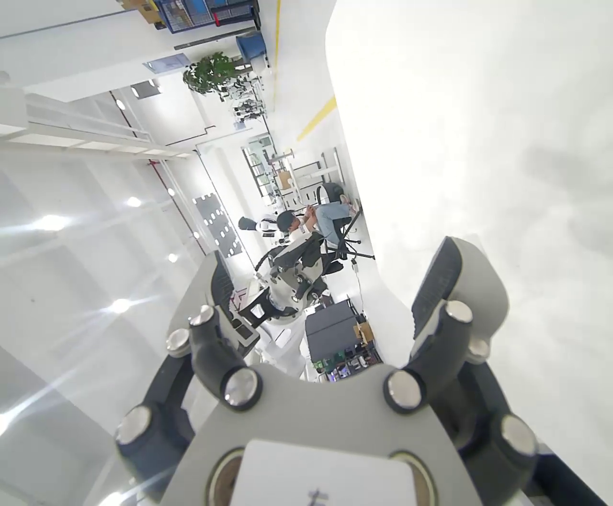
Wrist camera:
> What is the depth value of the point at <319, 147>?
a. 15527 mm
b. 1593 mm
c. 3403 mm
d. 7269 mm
c.
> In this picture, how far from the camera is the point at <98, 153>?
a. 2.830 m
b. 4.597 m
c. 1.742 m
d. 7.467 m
b.
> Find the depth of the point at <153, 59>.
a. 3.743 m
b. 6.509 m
a.
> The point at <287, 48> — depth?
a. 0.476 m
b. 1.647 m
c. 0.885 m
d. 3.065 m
d.
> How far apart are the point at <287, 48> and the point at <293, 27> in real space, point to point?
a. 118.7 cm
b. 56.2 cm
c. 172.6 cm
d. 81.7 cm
b.
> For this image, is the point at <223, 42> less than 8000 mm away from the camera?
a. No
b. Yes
b.
